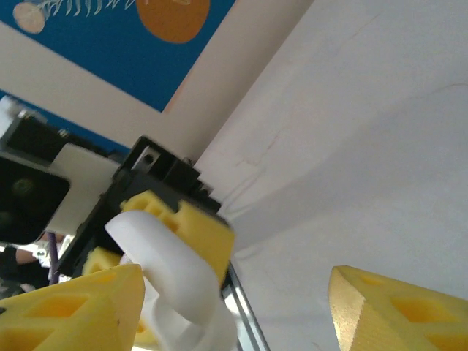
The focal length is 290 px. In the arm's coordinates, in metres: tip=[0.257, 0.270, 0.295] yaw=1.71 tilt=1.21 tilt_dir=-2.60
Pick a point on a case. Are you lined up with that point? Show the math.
Case: pixel (170, 272)
Going straight down, the gripper lands at: (458, 333)
Gap right in the picture ≈ -0.013 m
Gap up in the picture ≈ 0.001 m
Picture right, in the arm's axes = (cos(yaw), sin(yaw)) = (cos(1.71), sin(1.71)) = (-0.139, 0.990)
Picture up, in the arm's axes = (-sin(yaw), cos(yaw)) = (-0.990, -0.139)
Move = gap right × picture right + gap up × picture up = -0.013 × (-0.139, 0.990) + 0.001 × (-0.990, -0.139) = (0.001, -0.013) m
Target = tip + move = (0.257, 0.270) + (0.001, -0.013) = (0.258, 0.257) m
Distance to move = √(0.001² + (-0.013)²) = 0.013 m
Lined up (within 0.02 m)? 0.013 < 0.02, so yes
